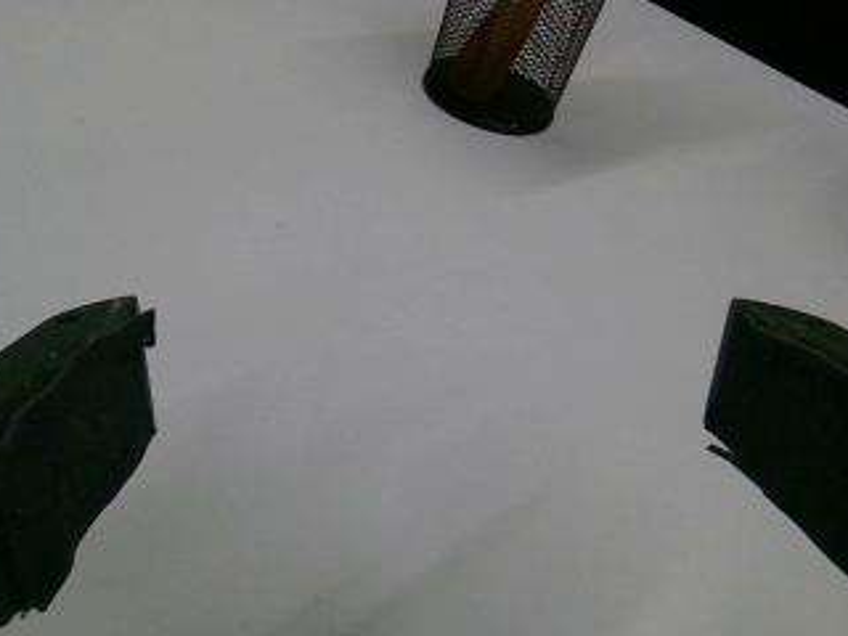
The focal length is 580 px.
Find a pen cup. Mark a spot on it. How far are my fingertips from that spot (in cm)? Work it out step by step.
Where the fingertips would meet: pixel (441, 356), depth ~ 11.4 cm
Pen cup: pixel (510, 43), depth ~ 29.3 cm
Forward = object depth - fingertip depth = 29.3 - 11.4 = 17.9 cm
Right of the fingertips ~ 5.0 cm
Down from the fingertips ~ -14.8 cm
Straight-line distance = sqrt(forward**2 + right**2 + down**2) = sqrt(17.9**2 + 5.0**2 + (-14.8)**2) = 23.8 cm
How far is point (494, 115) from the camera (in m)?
0.320
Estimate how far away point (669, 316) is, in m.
0.248
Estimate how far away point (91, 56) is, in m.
0.279
